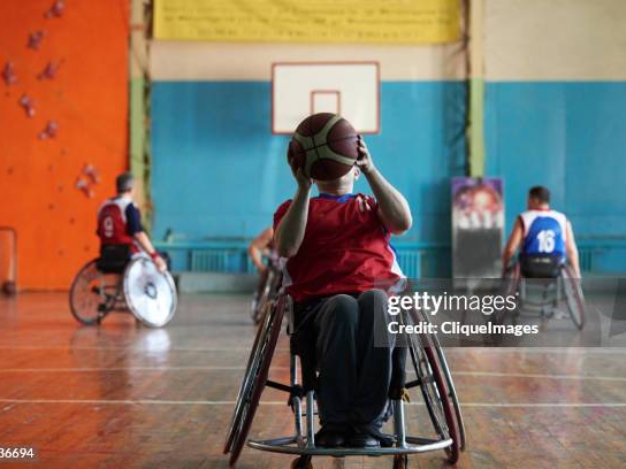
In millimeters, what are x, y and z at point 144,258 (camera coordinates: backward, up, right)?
(-8262, -196, -1402)

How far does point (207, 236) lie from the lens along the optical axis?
1291 centimetres

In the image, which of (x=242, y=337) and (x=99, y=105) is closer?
(x=242, y=337)

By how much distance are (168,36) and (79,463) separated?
33.1ft

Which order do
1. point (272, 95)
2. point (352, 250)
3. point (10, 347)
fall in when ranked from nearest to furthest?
point (352, 250)
point (10, 347)
point (272, 95)

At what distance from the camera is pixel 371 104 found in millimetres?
12072

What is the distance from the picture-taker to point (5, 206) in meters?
12.9

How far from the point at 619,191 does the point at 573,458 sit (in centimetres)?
974

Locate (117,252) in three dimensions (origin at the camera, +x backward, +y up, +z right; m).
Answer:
(-8.27, -0.15, -1.62)

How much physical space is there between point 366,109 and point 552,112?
8.06 feet

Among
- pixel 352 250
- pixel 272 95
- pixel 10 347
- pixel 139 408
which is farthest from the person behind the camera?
pixel 272 95

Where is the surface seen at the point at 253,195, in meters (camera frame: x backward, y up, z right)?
(-12.81, 0.50, -0.76)

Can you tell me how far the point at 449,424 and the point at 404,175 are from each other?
32.2ft

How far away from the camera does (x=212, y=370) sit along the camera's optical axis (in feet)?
18.7

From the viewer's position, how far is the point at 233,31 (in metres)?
12.7

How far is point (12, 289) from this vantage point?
12.8 meters

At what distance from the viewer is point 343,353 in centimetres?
290

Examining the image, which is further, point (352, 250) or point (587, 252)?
point (587, 252)

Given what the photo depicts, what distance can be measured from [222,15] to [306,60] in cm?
122

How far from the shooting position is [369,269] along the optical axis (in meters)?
3.09

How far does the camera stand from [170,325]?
8482 millimetres

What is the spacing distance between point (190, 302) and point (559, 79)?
5.47m

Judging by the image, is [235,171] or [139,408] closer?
[139,408]
